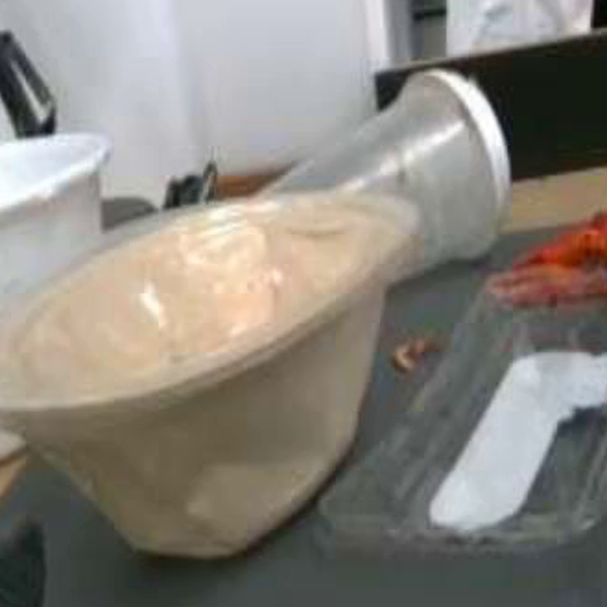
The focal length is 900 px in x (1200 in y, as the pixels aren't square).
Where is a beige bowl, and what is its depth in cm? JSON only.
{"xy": [185, 373], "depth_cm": 25.2}
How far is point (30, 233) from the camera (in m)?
0.40
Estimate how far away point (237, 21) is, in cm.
77.2
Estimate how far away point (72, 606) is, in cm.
31.2
